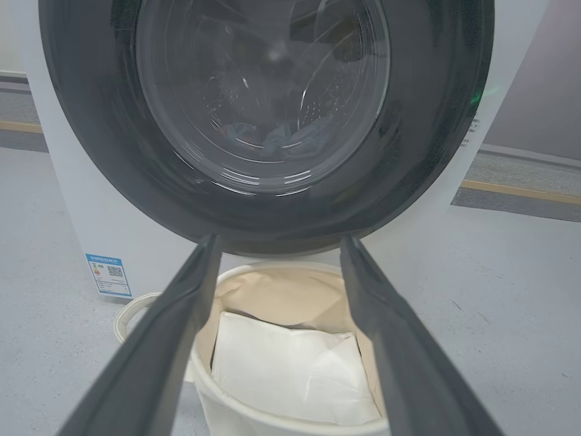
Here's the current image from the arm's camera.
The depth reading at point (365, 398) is 464 mm.
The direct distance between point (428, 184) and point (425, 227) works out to 119 mm.
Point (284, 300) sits 529 mm from the camera.
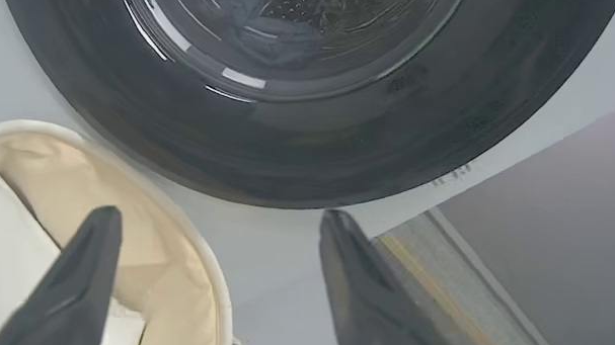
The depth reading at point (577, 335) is 1837 mm.
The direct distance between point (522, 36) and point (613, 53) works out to 88 mm.
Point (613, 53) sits 424 mm from the camera.
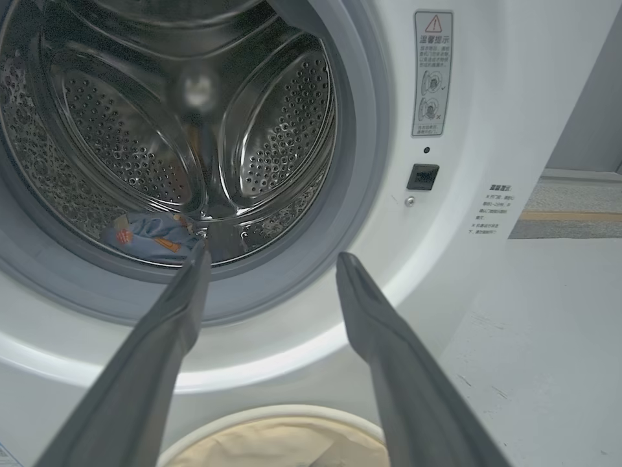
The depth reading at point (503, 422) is 624 mm.
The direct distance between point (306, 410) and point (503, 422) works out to 469 mm.
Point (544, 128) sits 246 mm from the camera.
